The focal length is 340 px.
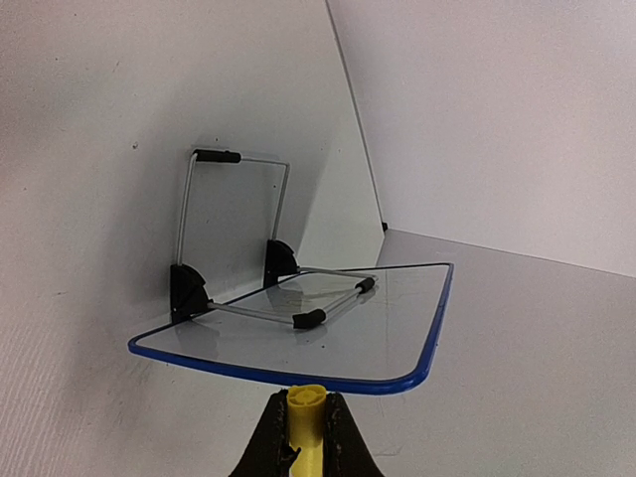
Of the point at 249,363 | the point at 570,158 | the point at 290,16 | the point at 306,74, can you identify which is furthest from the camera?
the point at 570,158

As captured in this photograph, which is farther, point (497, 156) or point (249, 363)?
point (497, 156)

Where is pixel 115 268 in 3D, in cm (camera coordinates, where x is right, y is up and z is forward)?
(-14.6, -2.7, 22.6)

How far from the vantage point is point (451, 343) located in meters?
0.813

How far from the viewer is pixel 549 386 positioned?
26.08 inches

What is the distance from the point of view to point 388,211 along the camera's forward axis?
3.176ft

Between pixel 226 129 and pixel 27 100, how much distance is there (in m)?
0.191

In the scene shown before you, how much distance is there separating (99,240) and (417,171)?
0.707 meters

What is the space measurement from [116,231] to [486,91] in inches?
23.36

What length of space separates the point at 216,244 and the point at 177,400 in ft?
0.558

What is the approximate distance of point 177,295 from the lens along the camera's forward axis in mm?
276

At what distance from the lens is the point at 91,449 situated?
20.6 cm

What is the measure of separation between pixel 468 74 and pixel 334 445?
1.964 feet

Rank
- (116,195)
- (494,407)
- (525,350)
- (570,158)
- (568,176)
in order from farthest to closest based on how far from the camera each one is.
(525,350) → (494,407) → (568,176) → (570,158) → (116,195)

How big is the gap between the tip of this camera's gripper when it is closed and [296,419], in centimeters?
0.9

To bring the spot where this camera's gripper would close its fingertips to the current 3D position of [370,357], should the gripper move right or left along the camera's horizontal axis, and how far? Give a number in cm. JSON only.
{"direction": "right", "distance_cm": 3.0}

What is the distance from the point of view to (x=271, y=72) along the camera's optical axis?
14.03 inches

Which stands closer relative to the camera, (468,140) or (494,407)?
(468,140)

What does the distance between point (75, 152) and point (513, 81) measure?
0.611 meters

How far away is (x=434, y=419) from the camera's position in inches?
28.41

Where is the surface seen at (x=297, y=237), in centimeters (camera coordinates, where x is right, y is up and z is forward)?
(-1.7, -0.7, 48.7)

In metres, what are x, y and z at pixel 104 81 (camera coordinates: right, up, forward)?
(-0.139, 0.102, 0.186)

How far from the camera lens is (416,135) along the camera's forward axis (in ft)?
2.208

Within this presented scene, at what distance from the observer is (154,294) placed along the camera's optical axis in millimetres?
264

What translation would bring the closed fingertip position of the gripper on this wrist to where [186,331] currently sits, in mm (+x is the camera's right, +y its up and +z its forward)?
(-95, -24, 147)

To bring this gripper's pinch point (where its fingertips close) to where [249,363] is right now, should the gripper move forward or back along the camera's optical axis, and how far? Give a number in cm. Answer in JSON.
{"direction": "forward", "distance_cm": 7.5}

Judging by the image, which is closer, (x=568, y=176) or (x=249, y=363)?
(x=249, y=363)
